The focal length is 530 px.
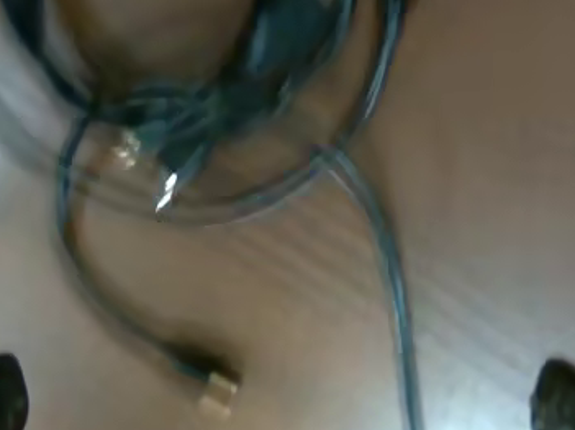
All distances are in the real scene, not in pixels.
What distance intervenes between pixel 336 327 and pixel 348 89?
0.100m

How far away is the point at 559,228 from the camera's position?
0.645 feet

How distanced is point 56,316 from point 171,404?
72mm

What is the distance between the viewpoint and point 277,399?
9.61 inches

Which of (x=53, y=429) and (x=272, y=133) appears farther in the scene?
(x=53, y=429)

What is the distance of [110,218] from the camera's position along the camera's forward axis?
243 mm

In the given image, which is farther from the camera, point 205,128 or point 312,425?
point 312,425

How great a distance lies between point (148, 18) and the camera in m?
0.216

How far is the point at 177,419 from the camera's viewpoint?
261mm

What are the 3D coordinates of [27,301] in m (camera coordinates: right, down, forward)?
(-0.132, 0.044, 0.267)

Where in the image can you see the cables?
(207,110)

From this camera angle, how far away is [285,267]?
0.228m

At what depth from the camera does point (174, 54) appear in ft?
0.713

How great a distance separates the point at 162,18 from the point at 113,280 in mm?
121

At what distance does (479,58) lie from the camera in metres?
0.190

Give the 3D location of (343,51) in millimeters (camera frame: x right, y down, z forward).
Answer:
(21, -62, 201)

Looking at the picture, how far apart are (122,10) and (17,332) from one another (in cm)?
17.2

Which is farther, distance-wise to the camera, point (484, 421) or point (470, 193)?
point (484, 421)

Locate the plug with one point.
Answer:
(210, 388)
